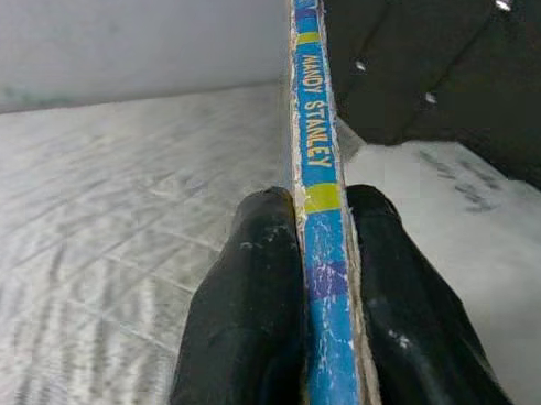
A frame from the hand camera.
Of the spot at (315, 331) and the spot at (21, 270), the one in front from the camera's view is the spot at (315, 331).
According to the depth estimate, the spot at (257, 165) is 95.1 centimeters from the camera.
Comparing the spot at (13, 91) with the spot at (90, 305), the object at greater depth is the spot at (13, 91).
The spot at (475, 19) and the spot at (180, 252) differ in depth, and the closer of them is the spot at (475, 19).
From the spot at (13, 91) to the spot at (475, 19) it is 118.4 centimeters.
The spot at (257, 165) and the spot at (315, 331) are 89.2 centimeters apart.
